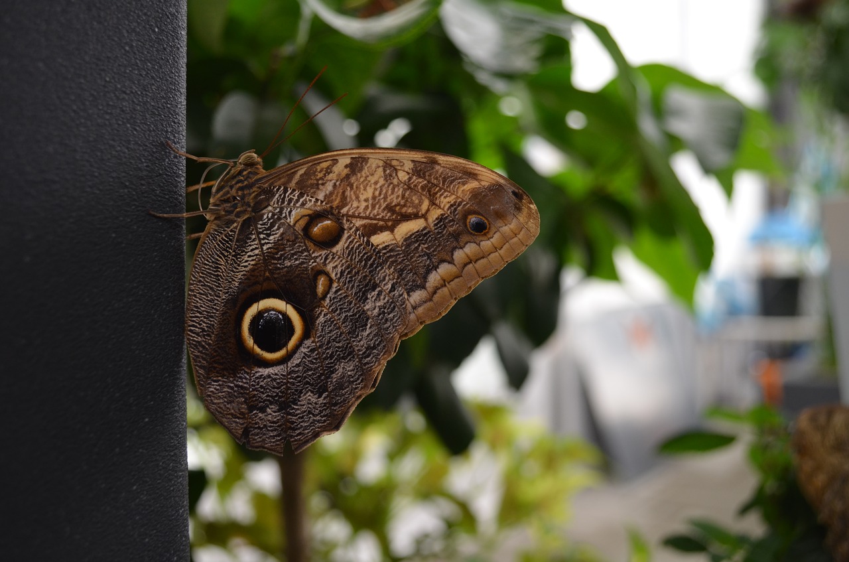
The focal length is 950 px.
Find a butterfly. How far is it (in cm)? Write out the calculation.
Location: (333, 278)
Edges: (196, 379), (487, 168)
Span in pixels = sqrt((487 - 196)^2 + (379 - 168)^2) = 359 px
Actual span: about 7.6 cm
Depth = focal length * actual span / span in pixels = 950 * 7.6 / 359 = 20.1 cm
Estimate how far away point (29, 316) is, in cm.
16.1
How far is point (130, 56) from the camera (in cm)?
17.1
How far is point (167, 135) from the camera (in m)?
0.18
